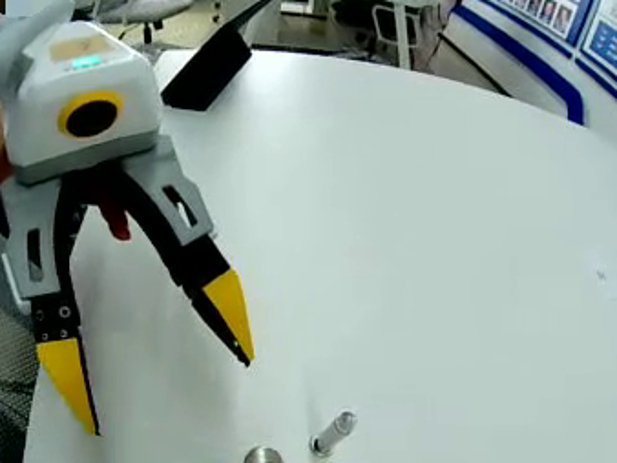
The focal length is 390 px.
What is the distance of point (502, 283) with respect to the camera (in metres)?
0.343

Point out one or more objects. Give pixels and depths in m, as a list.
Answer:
- pin [333,432]: 0.177 m

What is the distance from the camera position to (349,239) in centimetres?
34.3

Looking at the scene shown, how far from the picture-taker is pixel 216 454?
20.0 cm

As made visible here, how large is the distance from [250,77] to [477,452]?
550 mm

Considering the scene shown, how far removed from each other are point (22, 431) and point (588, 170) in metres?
0.894

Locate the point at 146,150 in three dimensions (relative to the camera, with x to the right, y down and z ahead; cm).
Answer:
(-8.4, -4.5, 19.0)

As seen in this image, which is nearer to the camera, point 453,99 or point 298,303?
point 298,303

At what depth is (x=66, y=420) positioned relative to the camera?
7.59 inches

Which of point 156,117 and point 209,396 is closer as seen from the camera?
point 156,117

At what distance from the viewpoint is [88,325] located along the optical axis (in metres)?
0.244

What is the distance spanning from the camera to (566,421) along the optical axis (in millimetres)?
250

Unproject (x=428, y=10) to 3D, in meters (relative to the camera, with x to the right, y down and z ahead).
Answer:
(0.762, -1.391, 2.037)

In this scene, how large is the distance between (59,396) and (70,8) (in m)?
0.238

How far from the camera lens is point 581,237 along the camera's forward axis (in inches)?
17.05

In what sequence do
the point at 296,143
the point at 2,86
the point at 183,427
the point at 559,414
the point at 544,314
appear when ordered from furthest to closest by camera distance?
the point at 296,143 → the point at 544,314 → the point at 559,414 → the point at 183,427 → the point at 2,86

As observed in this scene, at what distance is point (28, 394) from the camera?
0.215 metres

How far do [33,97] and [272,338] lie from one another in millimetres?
214
